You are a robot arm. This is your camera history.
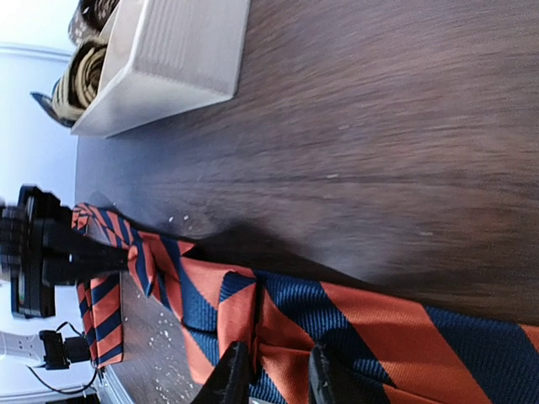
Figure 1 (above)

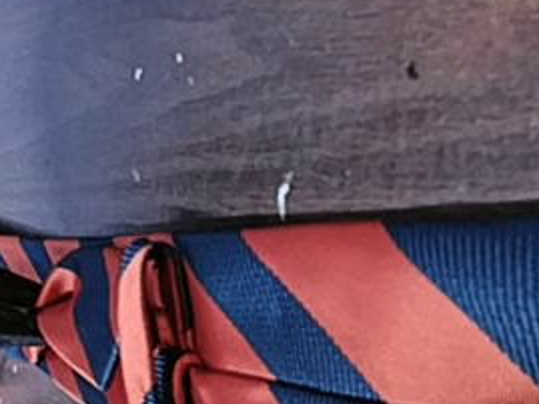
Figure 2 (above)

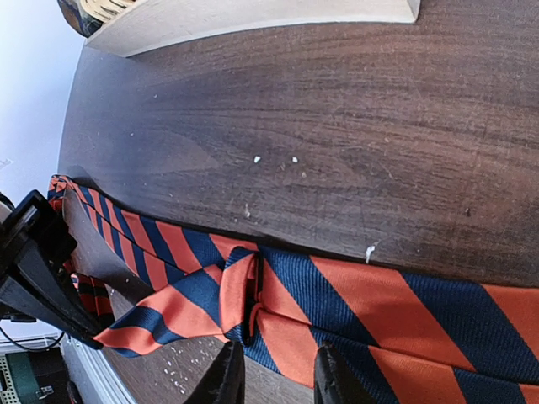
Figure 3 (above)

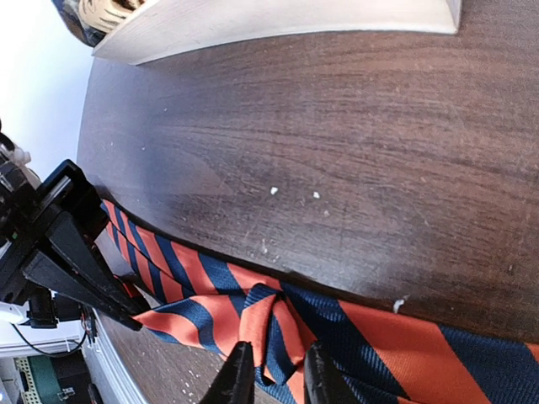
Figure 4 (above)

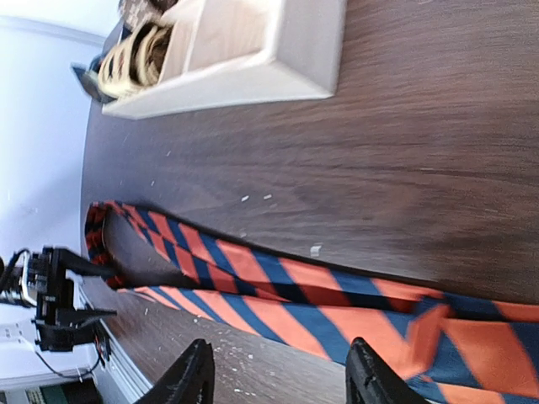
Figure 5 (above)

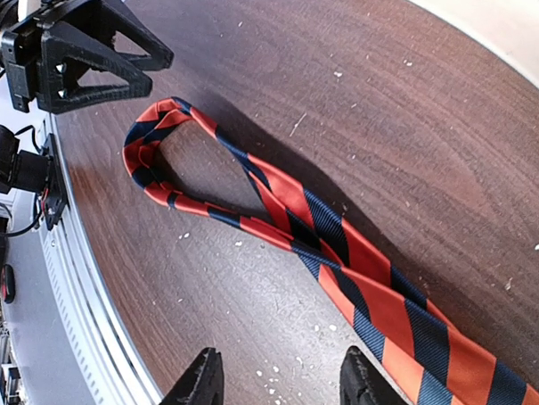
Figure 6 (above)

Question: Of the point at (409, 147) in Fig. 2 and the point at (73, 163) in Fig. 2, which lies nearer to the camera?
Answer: point at (409, 147) in Fig. 2

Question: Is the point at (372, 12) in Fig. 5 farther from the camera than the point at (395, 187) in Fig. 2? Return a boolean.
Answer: True

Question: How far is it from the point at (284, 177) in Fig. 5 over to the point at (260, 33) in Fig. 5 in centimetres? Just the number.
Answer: 12.2

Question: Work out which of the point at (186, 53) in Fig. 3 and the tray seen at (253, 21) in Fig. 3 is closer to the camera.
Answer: tray seen at (253, 21) in Fig. 3

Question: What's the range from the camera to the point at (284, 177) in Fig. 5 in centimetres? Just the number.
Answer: 17.8

